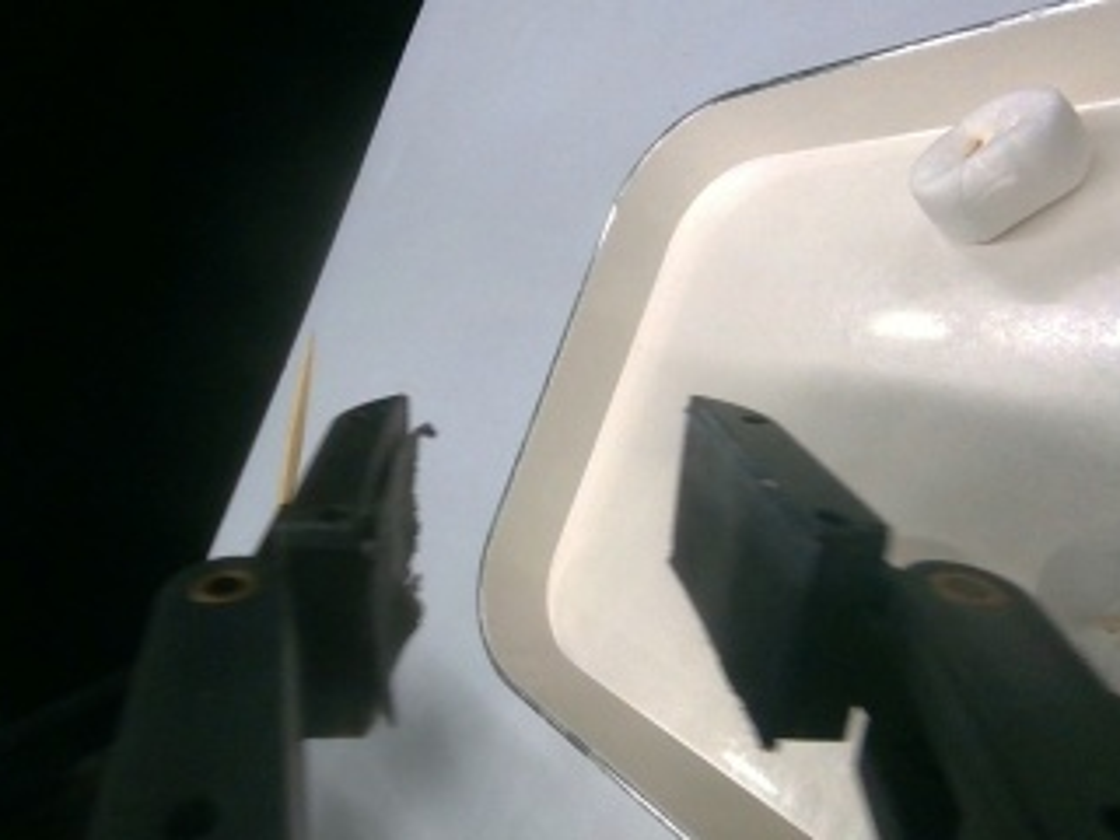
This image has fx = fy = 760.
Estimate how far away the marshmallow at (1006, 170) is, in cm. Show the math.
Actual span ≈ 2.0 cm
Opposite edges: (969, 113), (1032, 210)
Apparent span = √((1032 - 969)² + (210 - 113)²) = 116 px
Depth = focal length · actual span / apparent span = 760 · 2.0 / 116 = 13.1 cm
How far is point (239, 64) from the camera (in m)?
1.00
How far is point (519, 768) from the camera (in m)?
0.19
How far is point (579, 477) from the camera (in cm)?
20.6
